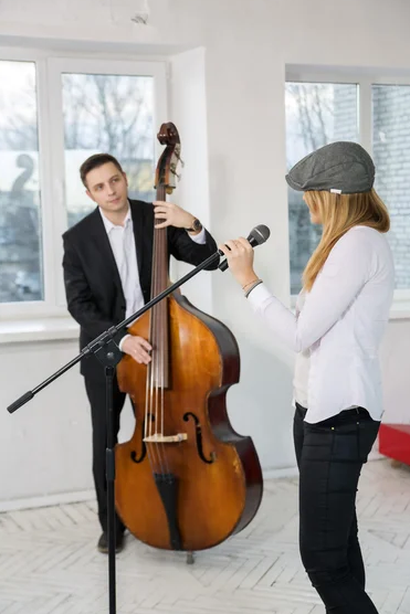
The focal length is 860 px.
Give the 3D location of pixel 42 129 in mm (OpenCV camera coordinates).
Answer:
(-811, -886, 4316)

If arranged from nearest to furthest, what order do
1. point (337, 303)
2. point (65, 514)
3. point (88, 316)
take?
point (337, 303) < point (88, 316) < point (65, 514)

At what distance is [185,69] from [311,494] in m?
2.88

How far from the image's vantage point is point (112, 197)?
3.41m

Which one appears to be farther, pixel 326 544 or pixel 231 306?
pixel 231 306

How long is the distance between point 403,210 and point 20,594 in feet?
10.6

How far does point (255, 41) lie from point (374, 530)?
2.41 m

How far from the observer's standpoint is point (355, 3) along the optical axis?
4.47m

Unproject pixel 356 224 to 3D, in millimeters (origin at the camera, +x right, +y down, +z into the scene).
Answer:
(367, -199, 2088)

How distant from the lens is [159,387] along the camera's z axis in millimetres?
3142

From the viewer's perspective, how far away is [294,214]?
489 centimetres

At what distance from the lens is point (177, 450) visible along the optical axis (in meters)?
3.17

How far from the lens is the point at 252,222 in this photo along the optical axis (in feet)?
14.4

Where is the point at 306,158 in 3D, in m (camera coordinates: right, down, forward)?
(0.25, -0.37, 2.13)

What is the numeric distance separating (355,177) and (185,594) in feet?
5.73

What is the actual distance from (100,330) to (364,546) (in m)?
1.38

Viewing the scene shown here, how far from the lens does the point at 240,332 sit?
173 inches

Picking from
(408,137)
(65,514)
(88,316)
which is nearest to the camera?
(88,316)

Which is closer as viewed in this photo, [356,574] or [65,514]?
[356,574]

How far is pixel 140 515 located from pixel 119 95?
2225 millimetres

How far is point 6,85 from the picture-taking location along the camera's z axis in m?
4.28

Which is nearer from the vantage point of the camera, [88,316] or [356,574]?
[356,574]

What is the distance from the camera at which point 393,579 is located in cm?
318
